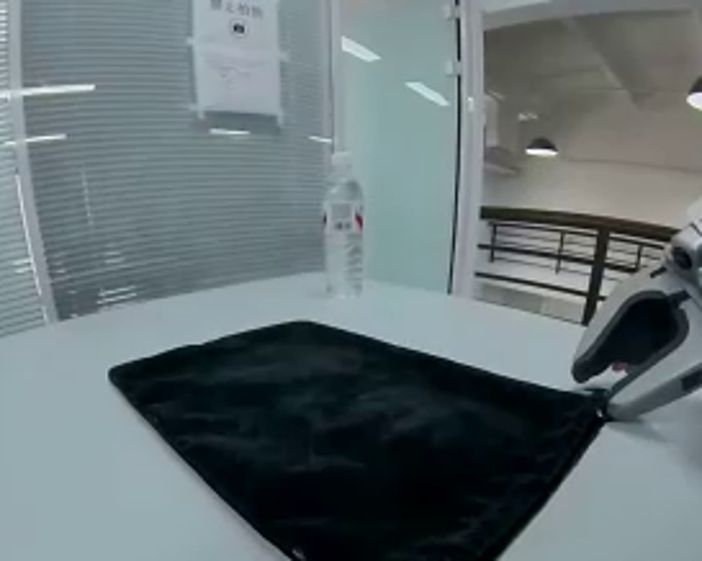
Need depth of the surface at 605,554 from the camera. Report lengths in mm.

128 mm

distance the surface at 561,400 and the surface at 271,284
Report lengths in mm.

649 mm

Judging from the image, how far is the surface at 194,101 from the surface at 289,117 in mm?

362 mm

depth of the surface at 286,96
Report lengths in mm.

1464 mm

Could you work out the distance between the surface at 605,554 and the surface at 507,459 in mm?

75 mm

